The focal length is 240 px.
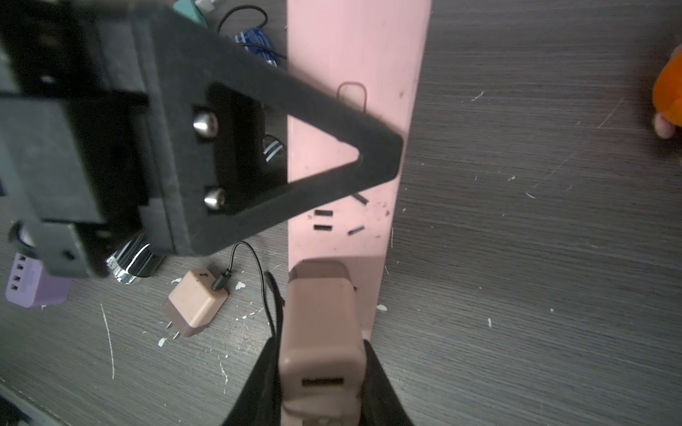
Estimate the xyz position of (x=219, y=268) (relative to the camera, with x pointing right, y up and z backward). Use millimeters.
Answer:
(-113, -52, -247)

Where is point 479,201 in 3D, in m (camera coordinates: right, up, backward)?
(0.124, 0.010, -0.195)

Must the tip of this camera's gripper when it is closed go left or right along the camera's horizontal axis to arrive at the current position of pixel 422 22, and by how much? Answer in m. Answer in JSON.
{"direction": "right", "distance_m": 0.030}

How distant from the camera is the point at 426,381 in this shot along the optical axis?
188 mm

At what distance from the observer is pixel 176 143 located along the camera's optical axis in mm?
59

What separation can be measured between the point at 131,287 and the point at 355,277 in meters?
0.292

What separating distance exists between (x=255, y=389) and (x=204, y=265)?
0.212 meters

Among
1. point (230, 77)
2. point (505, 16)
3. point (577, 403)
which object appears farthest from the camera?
point (505, 16)

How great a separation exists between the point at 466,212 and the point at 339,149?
0.155 m

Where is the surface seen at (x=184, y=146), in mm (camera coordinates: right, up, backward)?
(-37, 16, -61)

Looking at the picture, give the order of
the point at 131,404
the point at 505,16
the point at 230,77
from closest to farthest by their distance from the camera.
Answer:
the point at 230,77 → the point at 505,16 → the point at 131,404

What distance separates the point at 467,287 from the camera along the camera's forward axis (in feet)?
0.621

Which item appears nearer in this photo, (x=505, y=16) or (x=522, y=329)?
(x=522, y=329)

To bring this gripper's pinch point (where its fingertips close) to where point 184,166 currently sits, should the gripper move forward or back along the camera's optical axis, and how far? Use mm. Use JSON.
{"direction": "back", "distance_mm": 33}

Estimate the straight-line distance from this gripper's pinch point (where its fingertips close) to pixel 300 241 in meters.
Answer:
0.043

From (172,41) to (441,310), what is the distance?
0.216m

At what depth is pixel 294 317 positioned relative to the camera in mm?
79

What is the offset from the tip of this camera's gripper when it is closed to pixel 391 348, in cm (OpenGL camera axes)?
(5.1, -5.2, -10.2)

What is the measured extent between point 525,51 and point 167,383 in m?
0.443

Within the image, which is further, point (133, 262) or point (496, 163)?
point (133, 262)

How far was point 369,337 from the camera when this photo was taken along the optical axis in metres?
0.120

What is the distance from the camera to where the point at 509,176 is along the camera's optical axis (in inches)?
7.56

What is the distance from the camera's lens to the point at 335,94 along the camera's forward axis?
87 mm

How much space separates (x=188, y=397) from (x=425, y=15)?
32.7cm

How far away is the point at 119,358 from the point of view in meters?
0.263

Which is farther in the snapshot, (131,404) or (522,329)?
(131,404)

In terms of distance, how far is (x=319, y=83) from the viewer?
3.36 inches
